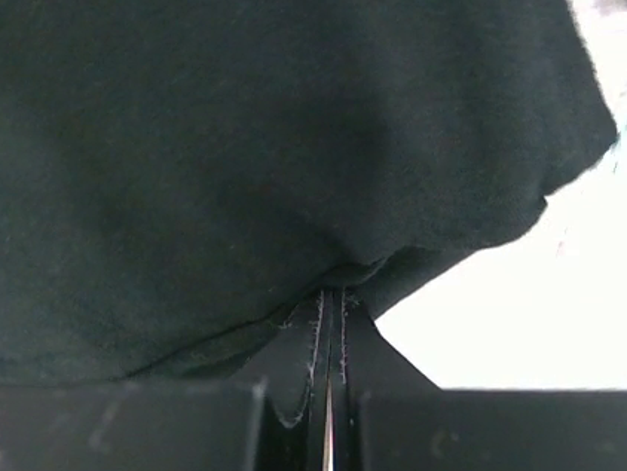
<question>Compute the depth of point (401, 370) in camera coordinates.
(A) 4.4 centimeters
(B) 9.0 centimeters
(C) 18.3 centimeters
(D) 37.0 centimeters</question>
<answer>(B) 9.0 centimeters</answer>
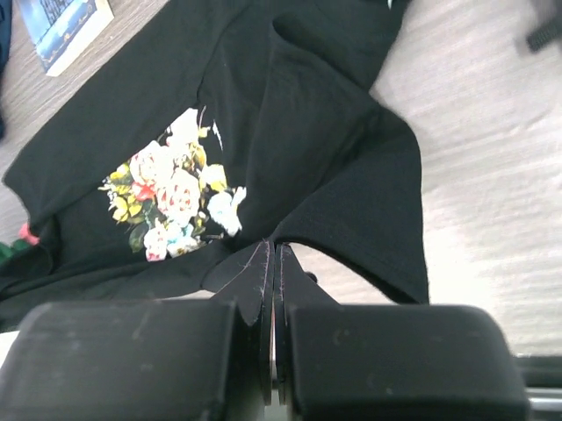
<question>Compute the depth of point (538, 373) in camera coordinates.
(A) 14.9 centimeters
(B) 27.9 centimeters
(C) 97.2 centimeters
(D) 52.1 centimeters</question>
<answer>(B) 27.9 centimeters</answer>
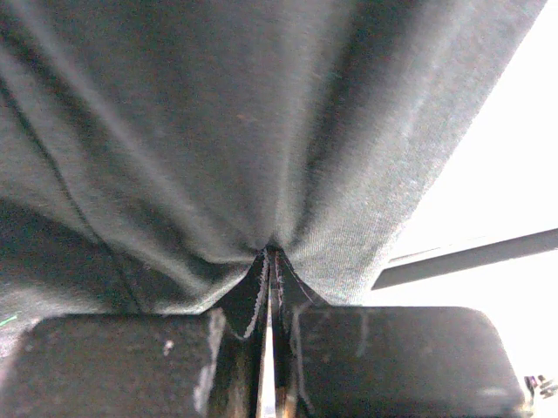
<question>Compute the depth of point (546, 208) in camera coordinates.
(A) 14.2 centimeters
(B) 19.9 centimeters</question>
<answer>(A) 14.2 centimeters</answer>
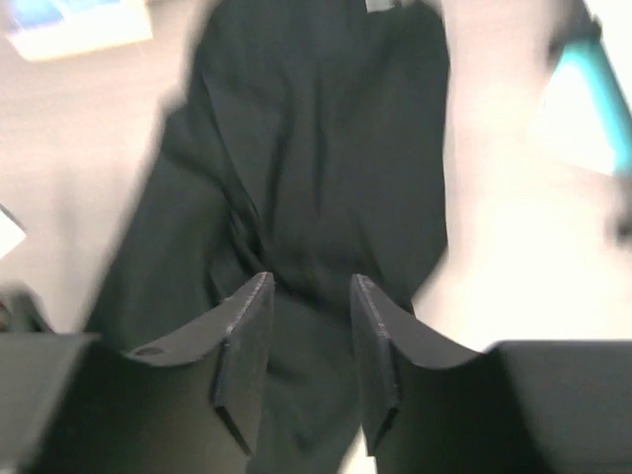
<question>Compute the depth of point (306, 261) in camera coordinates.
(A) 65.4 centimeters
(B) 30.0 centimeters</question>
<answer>(B) 30.0 centimeters</answer>
